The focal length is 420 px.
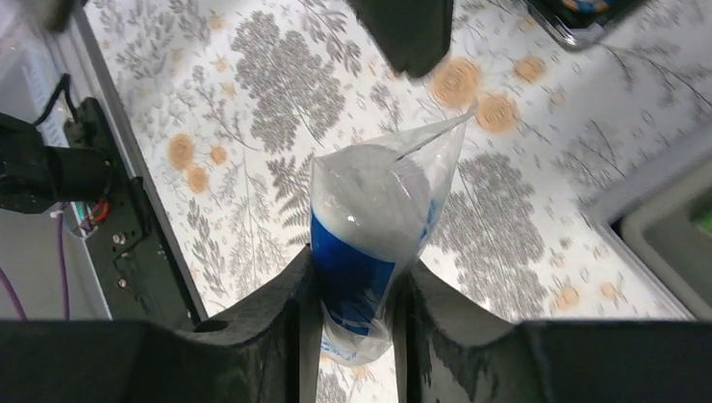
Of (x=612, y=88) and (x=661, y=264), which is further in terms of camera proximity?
(x=612, y=88)

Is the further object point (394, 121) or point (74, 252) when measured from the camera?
point (74, 252)

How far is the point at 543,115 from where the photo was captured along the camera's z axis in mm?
297

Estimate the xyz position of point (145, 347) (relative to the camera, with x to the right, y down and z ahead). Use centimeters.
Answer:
(-1.7, 1.2, 3.3)

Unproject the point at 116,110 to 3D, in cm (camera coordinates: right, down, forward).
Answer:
(-29.3, -11.2, 50.8)

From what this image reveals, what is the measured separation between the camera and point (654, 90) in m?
0.267

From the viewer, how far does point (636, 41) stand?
0.889 feet

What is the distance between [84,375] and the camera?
0.032 metres

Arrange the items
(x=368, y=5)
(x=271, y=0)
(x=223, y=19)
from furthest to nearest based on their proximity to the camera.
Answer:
(x=223, y=19) > (x=271, y=0) > (x=368, y=5)

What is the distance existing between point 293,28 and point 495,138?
216mm

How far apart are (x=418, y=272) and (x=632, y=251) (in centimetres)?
12.5

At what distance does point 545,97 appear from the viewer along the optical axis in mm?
296

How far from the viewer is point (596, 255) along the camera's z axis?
283 millimetres

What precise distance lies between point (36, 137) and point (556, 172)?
0.491 m

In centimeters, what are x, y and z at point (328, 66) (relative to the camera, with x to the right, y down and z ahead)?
(-2.5, -12.2, 37.5)

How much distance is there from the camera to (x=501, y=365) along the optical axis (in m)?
0.039

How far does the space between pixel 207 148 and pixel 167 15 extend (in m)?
0.166

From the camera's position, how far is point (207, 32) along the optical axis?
0.440 metres

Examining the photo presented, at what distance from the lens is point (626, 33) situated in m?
0.273

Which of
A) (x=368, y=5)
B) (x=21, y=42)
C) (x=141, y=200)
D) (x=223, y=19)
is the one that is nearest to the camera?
(x=368, y=5)

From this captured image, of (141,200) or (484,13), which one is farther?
(141,200)

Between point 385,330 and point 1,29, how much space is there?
78.9 centimetres

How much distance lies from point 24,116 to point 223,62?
0.380 metres
